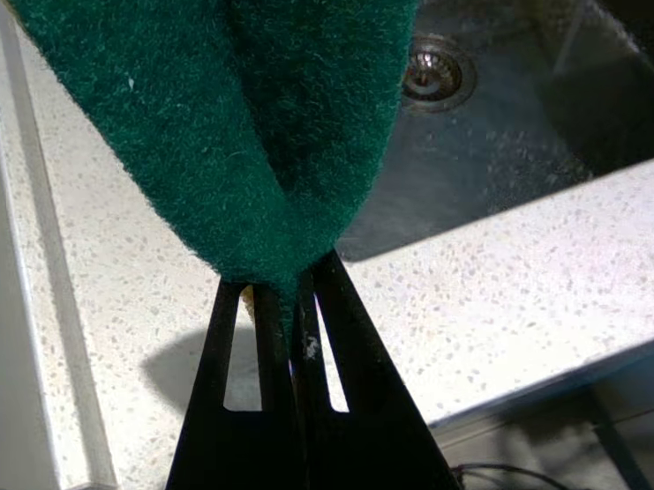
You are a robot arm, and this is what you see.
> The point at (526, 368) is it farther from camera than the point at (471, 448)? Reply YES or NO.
NO
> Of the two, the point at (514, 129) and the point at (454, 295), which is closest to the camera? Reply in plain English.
Looking at the point at (514, 129) and the point at (454, 295), what sits nearer the lens is the point at (454, 295).
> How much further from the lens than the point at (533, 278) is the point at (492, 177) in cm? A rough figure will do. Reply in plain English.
The additional distance from the camera to the point at (492, 177), beyond the point at (533, 278), is 31 cm.
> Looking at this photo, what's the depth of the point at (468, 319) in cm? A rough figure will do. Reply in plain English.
The point at (468, 319) lies at roughly 34 cm from the camera.
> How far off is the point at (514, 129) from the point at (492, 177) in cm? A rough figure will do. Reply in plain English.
The straight-line distance between the point at (492, 177) and the point at (514, 129) is 7 cm.
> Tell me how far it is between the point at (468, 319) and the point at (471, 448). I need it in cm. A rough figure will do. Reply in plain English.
In the real scene, the point at (468, 319) and the point at (471, 448) are separated by 87 cm, point to point.
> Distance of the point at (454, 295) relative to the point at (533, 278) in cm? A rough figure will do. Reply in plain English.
The real-world distance between the point at (533, 278) and the point at (454, 295) is approximately 5 cm.
